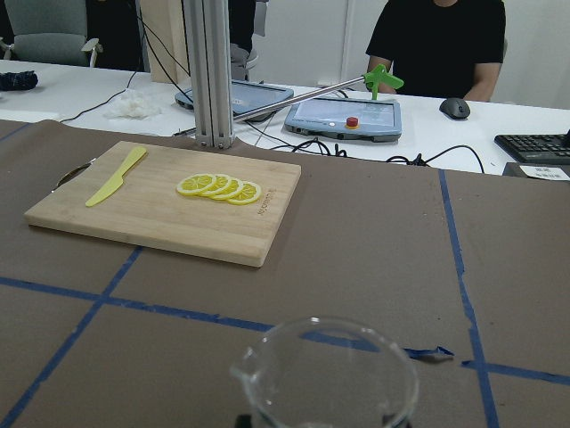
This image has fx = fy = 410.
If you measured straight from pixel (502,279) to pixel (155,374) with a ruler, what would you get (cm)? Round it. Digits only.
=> 40
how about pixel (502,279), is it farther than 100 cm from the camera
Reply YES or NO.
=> NO.
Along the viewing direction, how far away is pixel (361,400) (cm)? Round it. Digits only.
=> 33
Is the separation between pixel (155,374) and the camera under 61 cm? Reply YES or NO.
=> YES.
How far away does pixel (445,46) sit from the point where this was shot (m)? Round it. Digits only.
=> 1.54
